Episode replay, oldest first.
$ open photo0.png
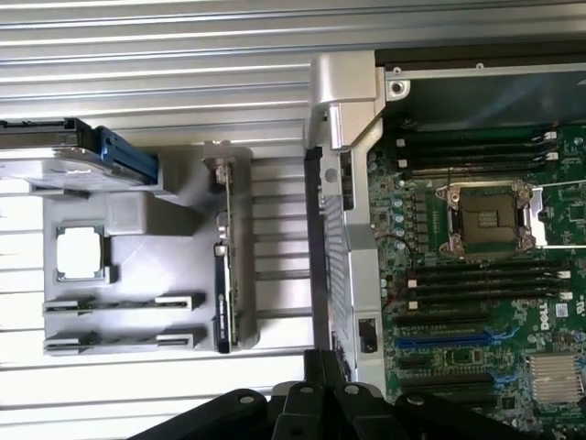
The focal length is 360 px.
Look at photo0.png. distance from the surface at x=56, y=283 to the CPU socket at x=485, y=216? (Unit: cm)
About 43.9cm
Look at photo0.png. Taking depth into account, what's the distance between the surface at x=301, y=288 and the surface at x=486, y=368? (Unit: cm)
About 20.0cm
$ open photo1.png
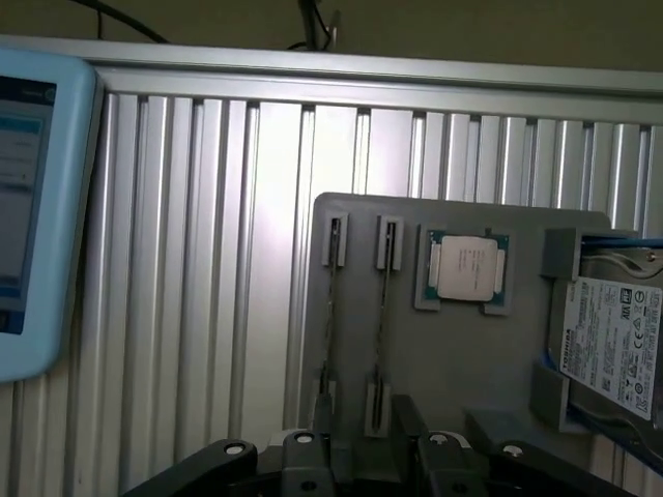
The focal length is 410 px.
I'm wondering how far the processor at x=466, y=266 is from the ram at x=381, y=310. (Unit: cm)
About 6.5cm
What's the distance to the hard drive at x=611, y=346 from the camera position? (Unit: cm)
About 21.3cm
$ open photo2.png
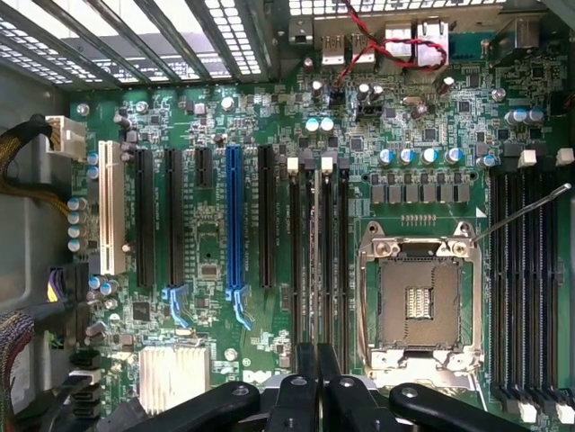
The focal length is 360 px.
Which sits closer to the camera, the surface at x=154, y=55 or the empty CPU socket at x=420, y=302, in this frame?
The surface at x=154, y=55
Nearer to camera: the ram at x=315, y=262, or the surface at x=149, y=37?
The surface at x=149, y=37
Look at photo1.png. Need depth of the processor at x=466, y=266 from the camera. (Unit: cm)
About 27.0cm
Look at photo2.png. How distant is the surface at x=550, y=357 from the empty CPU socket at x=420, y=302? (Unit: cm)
About 8.3cm
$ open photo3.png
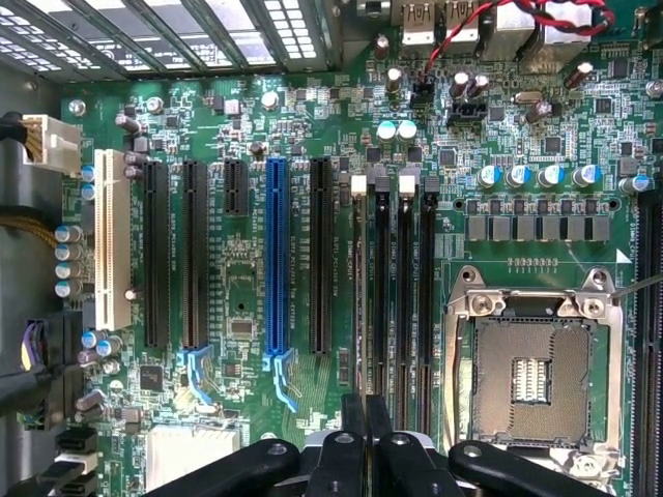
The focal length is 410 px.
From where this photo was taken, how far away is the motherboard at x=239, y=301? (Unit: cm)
About 20.0cm
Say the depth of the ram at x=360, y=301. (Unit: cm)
About 18.8cm
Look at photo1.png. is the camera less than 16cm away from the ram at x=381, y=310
Nope
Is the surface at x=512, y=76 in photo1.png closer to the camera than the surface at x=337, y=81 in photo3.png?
Nope
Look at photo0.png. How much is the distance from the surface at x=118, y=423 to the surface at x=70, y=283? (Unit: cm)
About 15.3cm
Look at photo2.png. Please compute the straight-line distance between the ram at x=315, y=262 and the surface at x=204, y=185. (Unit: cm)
About 8.6cm
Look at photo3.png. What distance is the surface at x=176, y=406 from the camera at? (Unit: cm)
About 20.5cm
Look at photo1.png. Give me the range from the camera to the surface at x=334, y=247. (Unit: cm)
About 26.3cm
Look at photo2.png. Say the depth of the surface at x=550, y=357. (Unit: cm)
About 21.3cm
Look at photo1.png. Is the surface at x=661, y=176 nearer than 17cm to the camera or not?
Nope
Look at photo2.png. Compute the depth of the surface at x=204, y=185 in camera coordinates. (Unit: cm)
About 22.7cm
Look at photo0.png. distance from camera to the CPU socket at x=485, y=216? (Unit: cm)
About 36.1cm
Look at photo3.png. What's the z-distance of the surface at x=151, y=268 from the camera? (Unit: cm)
About 19.5cm
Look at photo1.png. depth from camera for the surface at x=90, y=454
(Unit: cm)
About 29.6cm
